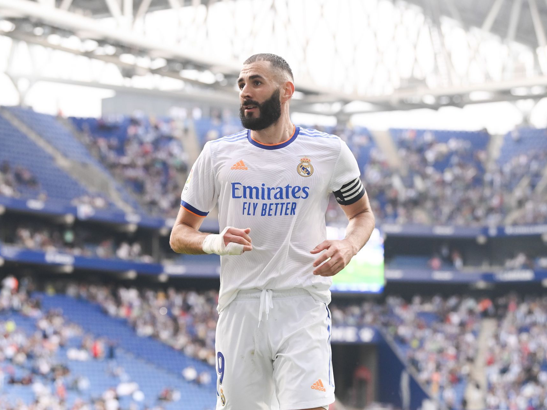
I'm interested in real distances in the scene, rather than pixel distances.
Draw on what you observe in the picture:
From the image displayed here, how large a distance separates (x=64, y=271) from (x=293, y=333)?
60758 mm

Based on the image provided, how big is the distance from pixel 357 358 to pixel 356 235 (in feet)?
230

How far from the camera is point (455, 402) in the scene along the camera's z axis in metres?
63.5

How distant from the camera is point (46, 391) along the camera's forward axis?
159ft

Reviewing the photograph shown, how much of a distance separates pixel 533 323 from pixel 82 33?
884 inches

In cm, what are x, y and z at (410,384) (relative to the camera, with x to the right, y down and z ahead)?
(554, 729, 6951)

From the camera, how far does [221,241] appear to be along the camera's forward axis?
29.8ft

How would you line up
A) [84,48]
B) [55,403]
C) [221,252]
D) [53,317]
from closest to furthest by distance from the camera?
[221,252] < [55,403] < [53,317] < [84,48]

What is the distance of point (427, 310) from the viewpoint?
7926 centimetres

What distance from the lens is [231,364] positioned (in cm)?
988

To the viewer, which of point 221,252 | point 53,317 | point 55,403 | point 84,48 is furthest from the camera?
point 84,48

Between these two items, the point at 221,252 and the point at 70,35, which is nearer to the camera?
the point at 221,252

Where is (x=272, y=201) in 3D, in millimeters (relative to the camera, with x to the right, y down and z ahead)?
(-6, -19, 9875)

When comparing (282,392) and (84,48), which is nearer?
(282,392)

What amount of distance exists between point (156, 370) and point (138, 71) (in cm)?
1979

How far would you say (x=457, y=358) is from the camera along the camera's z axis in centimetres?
6901

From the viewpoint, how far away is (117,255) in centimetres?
7411

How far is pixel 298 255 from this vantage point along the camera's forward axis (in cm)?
995

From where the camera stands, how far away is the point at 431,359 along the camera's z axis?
224ft

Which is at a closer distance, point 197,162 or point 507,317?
point 197,162

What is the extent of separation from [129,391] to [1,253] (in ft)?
36.1

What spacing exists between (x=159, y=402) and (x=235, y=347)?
4595 cm

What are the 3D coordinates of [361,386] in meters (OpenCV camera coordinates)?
(4.09, 8.40, 79.26)
